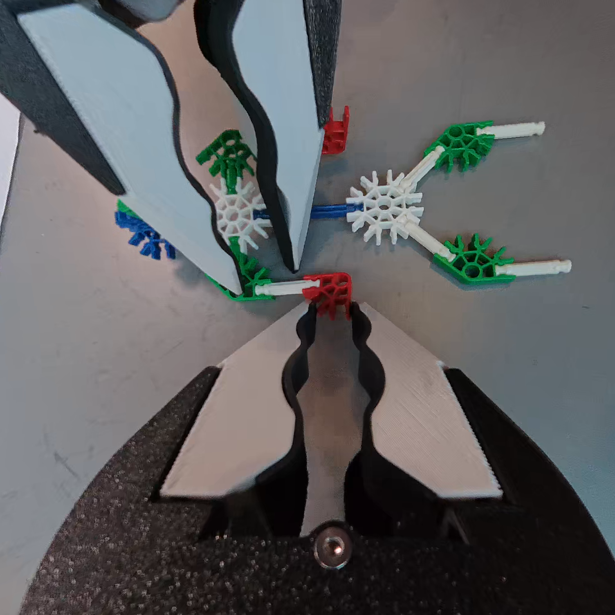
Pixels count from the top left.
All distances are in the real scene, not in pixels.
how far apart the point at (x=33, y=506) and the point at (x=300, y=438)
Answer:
~18.1 cm
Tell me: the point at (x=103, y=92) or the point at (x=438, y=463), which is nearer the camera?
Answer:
The point at (x=438, y=463)
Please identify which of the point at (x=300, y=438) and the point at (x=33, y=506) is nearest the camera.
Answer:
The point at (x=300, y=438)
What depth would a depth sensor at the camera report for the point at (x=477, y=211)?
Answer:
~16.4 cm
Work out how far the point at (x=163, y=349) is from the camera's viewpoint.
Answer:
~18.1 cm
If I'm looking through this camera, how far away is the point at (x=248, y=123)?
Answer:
~15.2 cm
